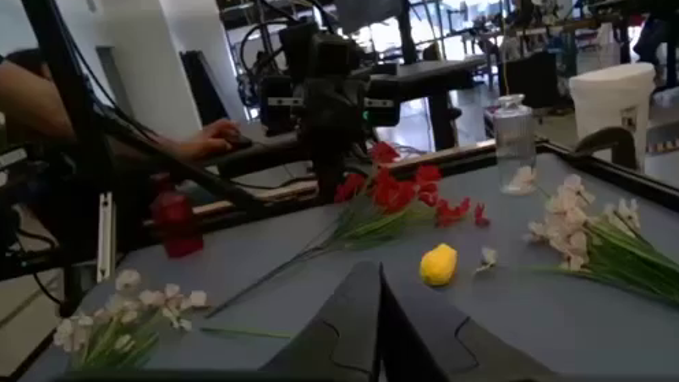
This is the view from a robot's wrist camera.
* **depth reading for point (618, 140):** 0.666 metres.
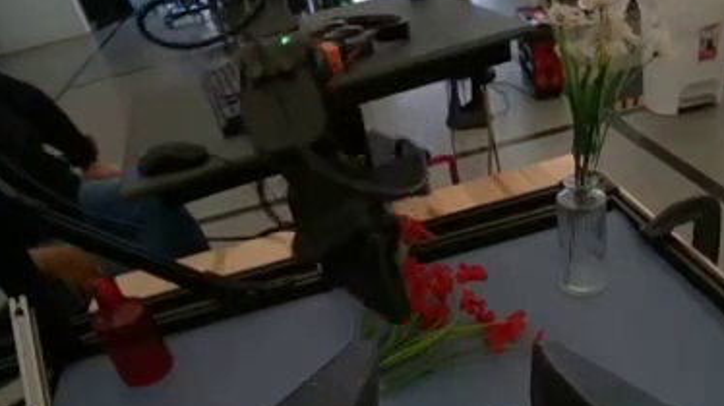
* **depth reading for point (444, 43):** 1.172 metres.
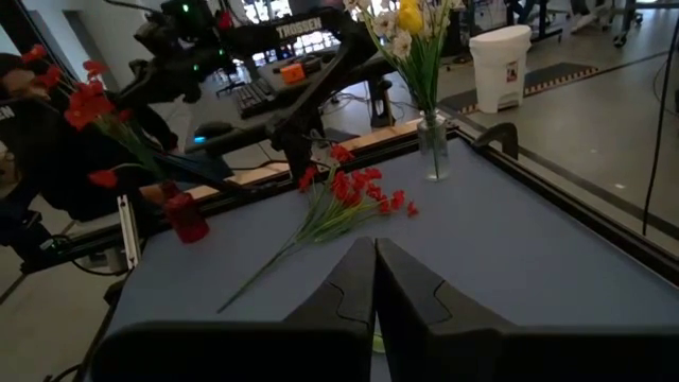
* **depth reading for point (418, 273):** 0.078 metres.
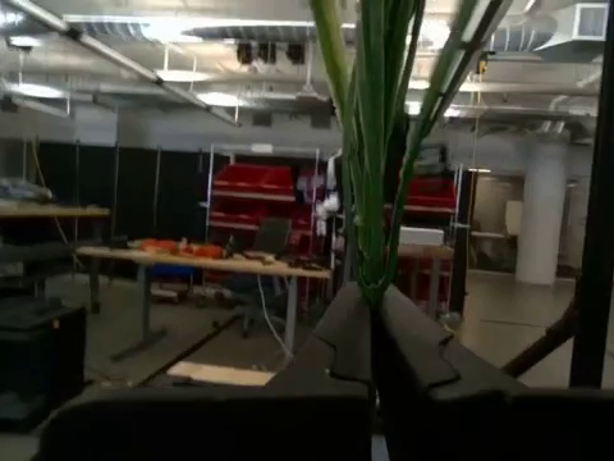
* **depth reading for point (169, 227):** 4.781 metres.
